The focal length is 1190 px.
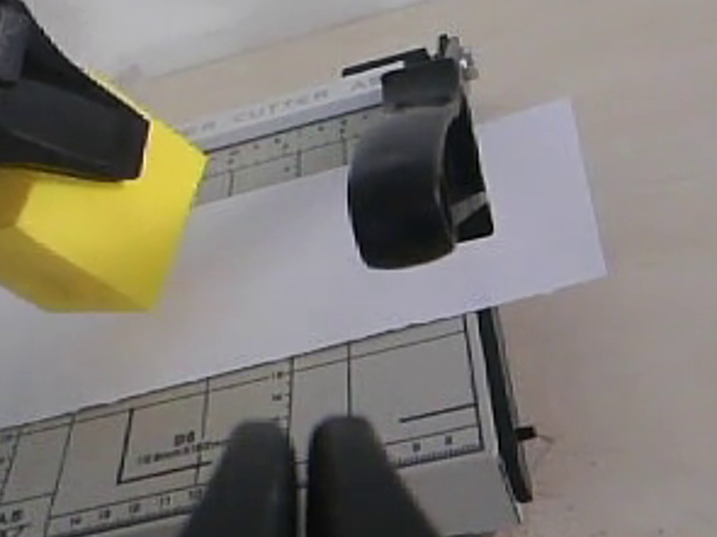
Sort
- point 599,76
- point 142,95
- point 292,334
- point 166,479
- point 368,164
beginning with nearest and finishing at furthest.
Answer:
point 368,164 < point 166,479 < point 292,334 < point 599,76 < point 142,95

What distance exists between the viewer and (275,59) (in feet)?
2.13

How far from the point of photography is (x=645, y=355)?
1.345 feet

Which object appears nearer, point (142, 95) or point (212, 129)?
point (212, 129)

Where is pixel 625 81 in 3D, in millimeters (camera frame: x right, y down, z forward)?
(118, -83, 532)

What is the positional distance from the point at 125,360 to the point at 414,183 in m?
0.24

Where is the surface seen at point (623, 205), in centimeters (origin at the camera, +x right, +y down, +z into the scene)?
(10.3, -2.5, 47.0)

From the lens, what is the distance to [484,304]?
0.39m

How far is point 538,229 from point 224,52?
30.9 centimetres

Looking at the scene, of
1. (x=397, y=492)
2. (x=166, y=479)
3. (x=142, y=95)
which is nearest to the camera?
(x=397, y=492)

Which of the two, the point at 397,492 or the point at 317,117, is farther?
the point at 317,117

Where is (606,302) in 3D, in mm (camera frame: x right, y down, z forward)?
(88, 12, 434)

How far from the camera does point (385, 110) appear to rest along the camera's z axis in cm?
50.2

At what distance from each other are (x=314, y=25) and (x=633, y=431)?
347 mm

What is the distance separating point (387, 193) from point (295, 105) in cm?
31.0

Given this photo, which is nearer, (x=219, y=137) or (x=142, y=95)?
(x=219, y=137)

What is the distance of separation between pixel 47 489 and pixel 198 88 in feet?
1.02

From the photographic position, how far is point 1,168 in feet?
1.17

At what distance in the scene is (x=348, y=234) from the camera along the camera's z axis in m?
0.45

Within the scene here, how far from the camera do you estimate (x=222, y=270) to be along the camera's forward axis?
17.90 inches

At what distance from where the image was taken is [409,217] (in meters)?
0.22

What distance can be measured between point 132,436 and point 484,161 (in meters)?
0.17

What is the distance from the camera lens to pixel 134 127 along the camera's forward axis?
1.206 ft
